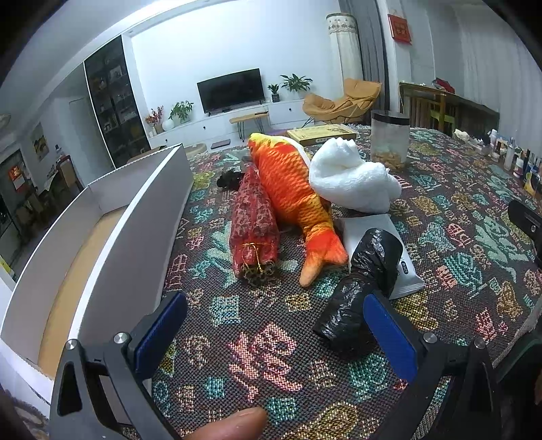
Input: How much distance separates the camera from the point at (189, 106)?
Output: ~2.5 meters.
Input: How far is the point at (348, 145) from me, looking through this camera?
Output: ~0.2 meters.
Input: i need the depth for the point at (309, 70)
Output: ~2.3 meters.
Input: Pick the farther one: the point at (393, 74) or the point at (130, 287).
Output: The point at (393, 74).
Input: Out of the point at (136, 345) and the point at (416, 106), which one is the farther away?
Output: The point at (416, 106).
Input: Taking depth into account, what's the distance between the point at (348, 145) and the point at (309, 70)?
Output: ~3.1 meters.
